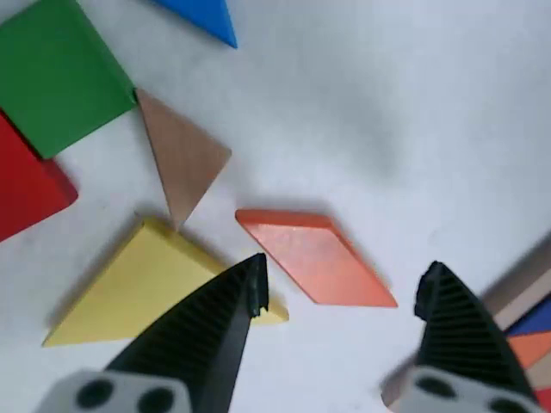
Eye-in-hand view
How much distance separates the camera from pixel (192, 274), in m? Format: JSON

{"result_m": 0.150}

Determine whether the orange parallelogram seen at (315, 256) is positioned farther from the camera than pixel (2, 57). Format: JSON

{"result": true}

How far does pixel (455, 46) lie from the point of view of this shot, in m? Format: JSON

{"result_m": 0.133}

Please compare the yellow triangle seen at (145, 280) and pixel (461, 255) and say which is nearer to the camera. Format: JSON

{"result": "yellow triangle seen at (145, 280)"}

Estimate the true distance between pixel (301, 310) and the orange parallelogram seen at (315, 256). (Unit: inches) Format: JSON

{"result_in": 1.1}

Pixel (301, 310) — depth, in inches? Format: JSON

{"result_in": 6.8}

